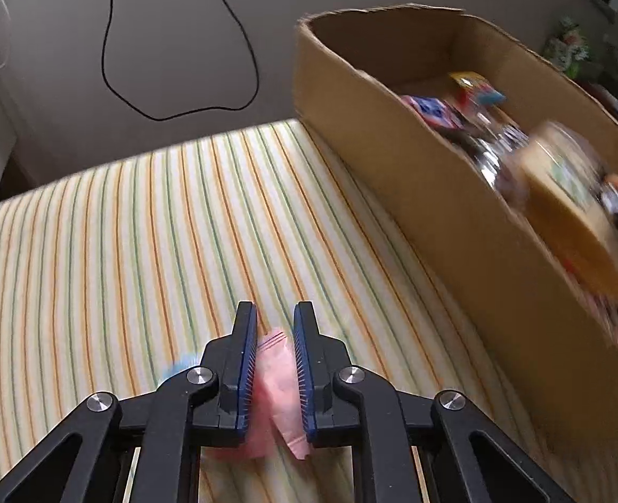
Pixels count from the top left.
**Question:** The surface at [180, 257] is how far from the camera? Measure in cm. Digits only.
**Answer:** 13.5

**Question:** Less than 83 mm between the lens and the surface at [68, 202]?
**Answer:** No.

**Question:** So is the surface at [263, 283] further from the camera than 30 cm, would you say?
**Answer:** No.

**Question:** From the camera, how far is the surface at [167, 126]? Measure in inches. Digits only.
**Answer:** 17.9

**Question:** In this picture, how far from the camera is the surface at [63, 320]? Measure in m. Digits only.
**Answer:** 0.113

